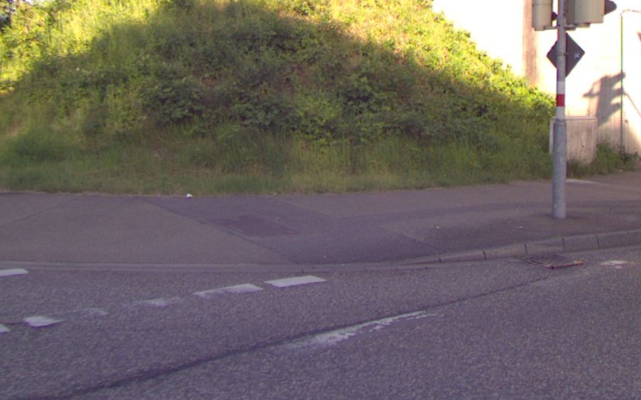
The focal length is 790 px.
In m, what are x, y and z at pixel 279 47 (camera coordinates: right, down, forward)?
(-0.87, -3.10, 16.43)

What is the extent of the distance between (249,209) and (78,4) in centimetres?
2056

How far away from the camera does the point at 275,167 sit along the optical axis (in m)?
13.1

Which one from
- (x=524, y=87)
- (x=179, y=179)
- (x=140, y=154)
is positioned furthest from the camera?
(x=524, y=87)

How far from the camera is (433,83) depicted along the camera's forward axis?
16864mm

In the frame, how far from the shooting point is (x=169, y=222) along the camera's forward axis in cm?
956

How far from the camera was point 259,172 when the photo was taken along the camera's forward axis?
12.6 m

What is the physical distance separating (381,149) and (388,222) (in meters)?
4.36

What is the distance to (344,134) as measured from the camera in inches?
536

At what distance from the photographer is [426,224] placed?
933cm

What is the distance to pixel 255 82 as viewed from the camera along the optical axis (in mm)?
14977

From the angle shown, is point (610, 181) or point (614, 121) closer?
point (610, 181)

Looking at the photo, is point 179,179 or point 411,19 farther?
point 411,19

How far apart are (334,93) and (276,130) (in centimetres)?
171

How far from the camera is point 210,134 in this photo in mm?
14088

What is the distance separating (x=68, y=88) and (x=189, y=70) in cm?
260

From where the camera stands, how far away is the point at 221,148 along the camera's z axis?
13.6m

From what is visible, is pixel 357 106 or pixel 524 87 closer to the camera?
pixel 357 106

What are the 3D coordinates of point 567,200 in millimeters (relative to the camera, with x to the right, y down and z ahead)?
(3405, -15, 11096)

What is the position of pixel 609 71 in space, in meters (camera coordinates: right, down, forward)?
(5.82, -2.49, 15.89)

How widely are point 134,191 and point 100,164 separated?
1.73 m

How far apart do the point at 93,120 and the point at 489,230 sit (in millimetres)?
8676

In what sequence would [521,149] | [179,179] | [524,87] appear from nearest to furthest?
[179,179]
[521,149]
[524,87]
